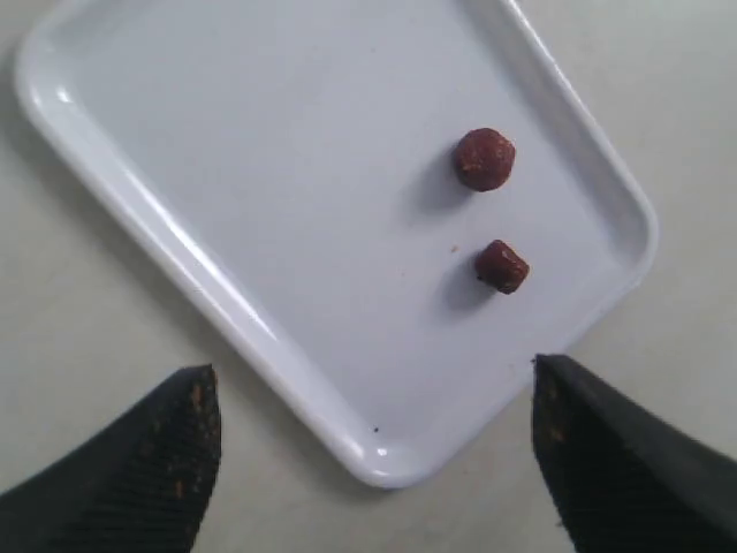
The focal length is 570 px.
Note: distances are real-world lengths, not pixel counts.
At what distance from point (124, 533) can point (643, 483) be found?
0.070 metres

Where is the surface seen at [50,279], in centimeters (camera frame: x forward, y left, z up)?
(23.9, 13.2, -1.2)

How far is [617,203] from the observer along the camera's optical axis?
0.290 meters

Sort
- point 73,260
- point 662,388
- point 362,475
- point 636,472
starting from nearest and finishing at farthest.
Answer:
1. point 636,472
2. point 73,260
3. point 362,475
4. point 662,388

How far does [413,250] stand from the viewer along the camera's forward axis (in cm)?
27.1

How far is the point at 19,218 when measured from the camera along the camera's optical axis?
23.5 cm

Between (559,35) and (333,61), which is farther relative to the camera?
(559,35)

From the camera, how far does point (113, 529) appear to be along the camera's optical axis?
0.245ft

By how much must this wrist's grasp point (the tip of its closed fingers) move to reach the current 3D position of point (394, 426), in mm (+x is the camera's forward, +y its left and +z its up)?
(158, -12, -54)

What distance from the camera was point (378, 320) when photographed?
0.270 m

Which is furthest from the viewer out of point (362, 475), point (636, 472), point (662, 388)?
point (662, 388)

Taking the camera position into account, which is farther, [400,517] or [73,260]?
[400,517]

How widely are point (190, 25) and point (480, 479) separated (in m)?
0.255

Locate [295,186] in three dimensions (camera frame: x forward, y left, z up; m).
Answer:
(0.256, 0.032, 0.029)

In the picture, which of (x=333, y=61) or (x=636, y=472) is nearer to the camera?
(x=636, y=472)

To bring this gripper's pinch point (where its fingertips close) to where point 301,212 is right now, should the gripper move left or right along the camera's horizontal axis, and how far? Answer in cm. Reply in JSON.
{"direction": "left", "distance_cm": 3.1}

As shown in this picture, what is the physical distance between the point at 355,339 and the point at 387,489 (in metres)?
0.077

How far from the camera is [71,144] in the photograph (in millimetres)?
233

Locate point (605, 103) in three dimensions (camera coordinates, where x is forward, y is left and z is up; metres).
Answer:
(0.290, -0.121, 0.075)

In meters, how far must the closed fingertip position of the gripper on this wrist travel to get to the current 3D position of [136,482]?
0.051

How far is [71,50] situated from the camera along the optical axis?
0.234 m

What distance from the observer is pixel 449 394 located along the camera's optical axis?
28.1 cm

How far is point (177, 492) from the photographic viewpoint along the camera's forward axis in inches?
3.84

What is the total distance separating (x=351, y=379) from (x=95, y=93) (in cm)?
16.7

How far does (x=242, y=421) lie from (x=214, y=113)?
13.8cm

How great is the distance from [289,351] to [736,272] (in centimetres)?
24.7

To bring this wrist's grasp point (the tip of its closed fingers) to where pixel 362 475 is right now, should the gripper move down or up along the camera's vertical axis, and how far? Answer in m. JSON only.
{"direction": "down", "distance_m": 0.074}
